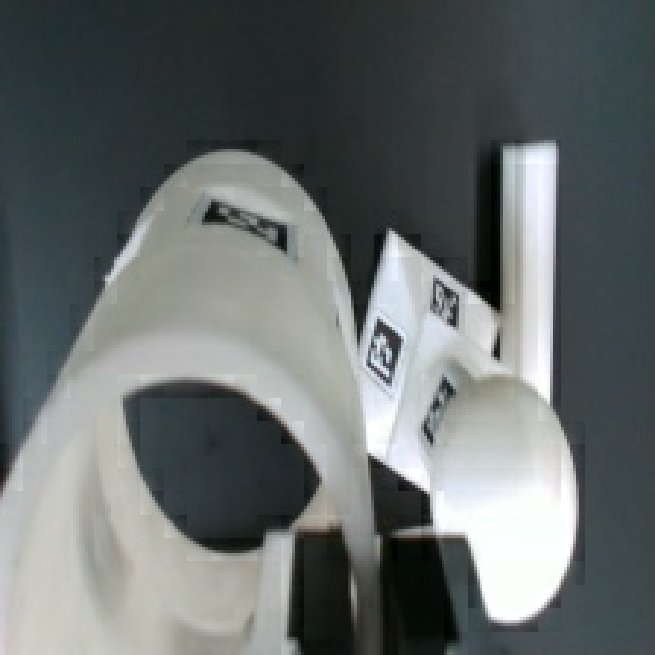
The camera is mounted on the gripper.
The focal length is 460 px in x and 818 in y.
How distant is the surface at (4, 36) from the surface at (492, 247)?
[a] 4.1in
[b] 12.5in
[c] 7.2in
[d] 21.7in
b
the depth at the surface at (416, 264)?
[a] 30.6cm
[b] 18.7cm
a
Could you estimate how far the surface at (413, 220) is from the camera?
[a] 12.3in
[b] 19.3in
a
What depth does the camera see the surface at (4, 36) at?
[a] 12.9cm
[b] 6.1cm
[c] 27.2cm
c
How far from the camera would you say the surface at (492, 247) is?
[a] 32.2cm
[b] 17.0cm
a
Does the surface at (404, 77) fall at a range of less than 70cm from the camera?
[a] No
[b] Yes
b
